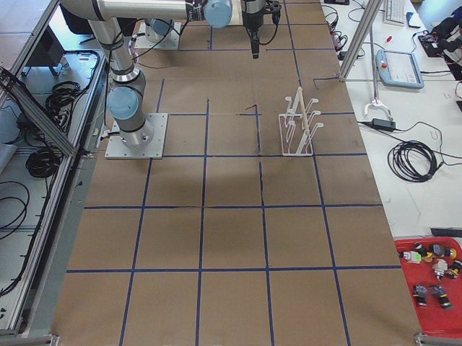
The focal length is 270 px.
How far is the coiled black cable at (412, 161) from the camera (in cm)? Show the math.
Real span ≈ 21.6 cm
Opposite edges: (388, 161), (437, 161)
Span in the image = 437 - 388 = 49 px
Distance from the camera = focal length · real span / span in the image = 270 · 21.6 / 49 = 119.0 cm
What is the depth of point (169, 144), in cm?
121.5
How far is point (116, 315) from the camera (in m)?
0.879
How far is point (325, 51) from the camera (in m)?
1.521
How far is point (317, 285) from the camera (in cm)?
91.6
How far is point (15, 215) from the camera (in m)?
1.738
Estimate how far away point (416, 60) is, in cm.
155.2
